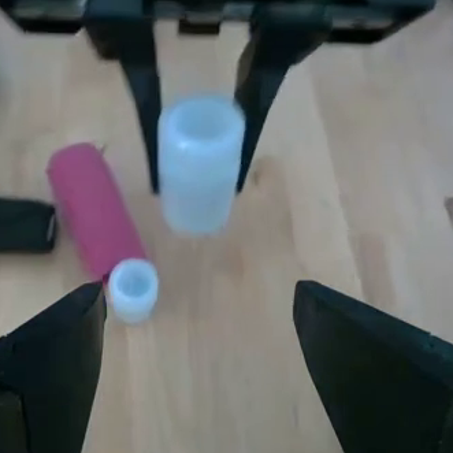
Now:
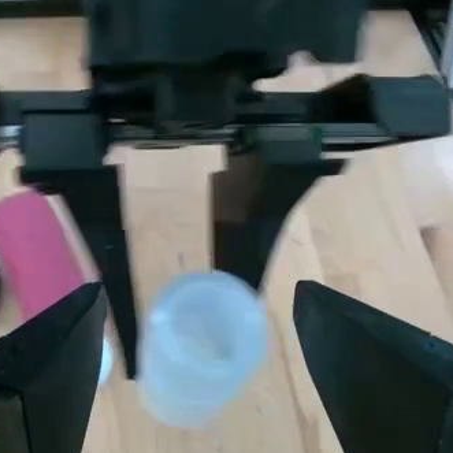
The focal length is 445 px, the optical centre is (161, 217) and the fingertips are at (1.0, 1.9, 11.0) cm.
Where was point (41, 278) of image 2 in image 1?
[93, 223]
